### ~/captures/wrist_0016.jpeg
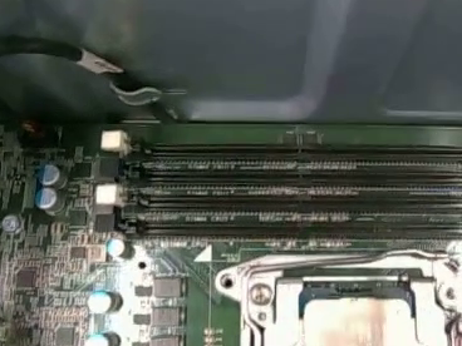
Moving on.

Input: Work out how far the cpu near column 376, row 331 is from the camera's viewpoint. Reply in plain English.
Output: Around 6.7in.
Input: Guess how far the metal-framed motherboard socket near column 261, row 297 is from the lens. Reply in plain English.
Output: Around 7.1in.
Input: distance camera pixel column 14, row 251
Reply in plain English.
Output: About 7.7in from the camera.
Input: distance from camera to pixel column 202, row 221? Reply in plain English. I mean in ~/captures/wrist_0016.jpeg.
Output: That's 7.5in.
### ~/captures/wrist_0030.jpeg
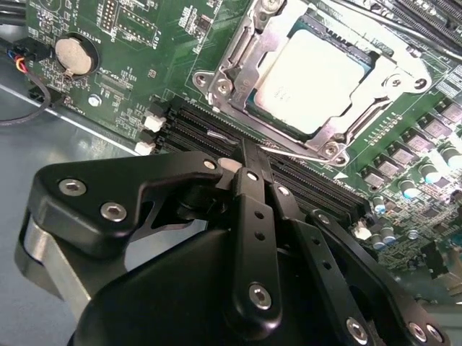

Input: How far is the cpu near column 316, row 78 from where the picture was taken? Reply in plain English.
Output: Looks like 5.4in.
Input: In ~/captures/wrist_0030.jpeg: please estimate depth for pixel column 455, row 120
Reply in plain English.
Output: 5.6in.
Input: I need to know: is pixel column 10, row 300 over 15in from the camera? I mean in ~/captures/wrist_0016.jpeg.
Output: No
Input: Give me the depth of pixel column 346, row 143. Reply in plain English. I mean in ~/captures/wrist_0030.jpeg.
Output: 6.3in, roughly.
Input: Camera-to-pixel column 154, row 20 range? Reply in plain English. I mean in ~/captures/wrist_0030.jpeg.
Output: Close to 5.5in.
